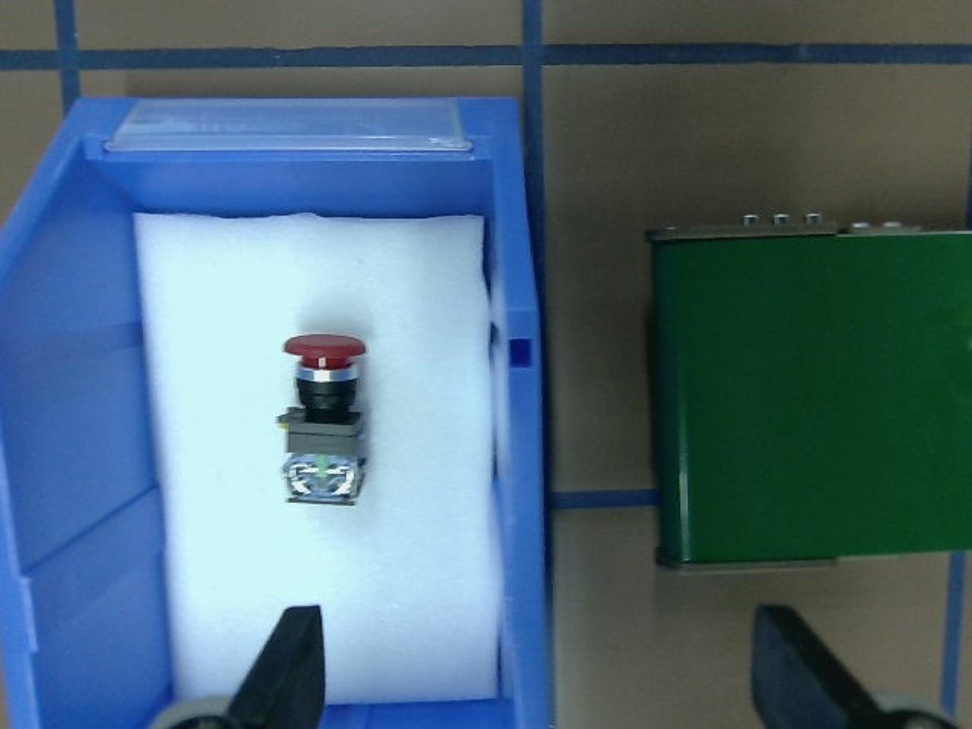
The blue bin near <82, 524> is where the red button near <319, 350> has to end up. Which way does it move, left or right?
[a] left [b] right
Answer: [a] left
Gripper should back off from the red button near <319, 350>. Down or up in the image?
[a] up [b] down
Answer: [b] down
